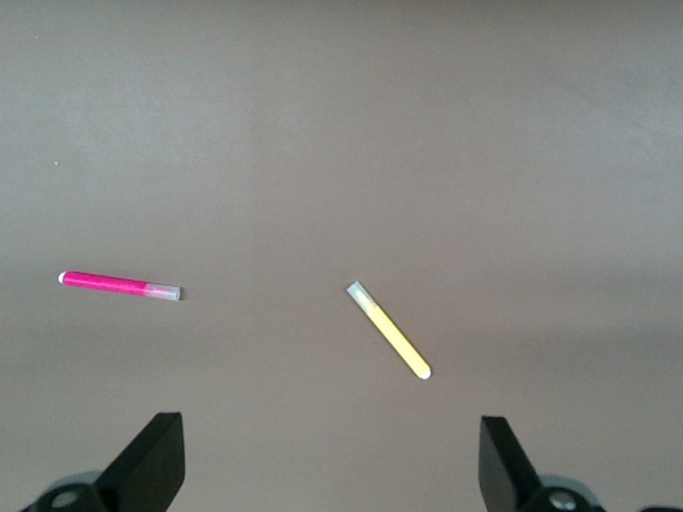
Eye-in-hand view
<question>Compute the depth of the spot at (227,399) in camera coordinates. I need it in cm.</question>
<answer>58.9</answer>
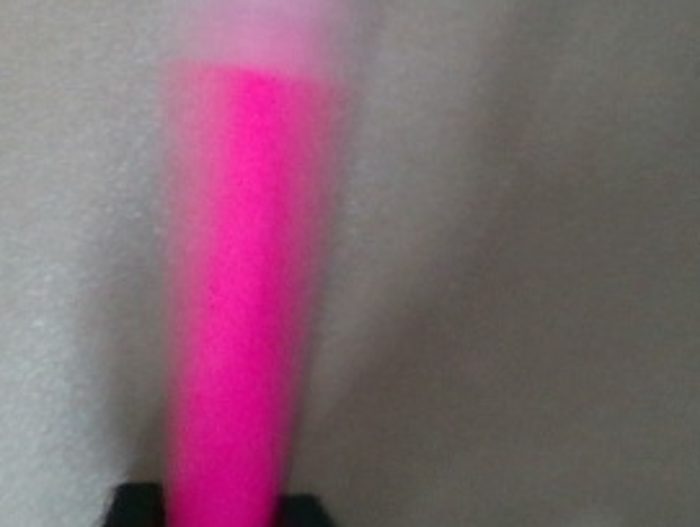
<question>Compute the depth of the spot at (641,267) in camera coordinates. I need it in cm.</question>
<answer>14.5</answer>
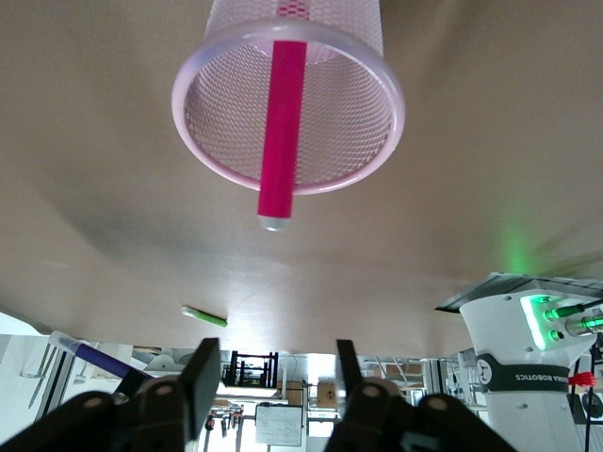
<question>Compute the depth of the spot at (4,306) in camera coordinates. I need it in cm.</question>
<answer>78.0</answer>
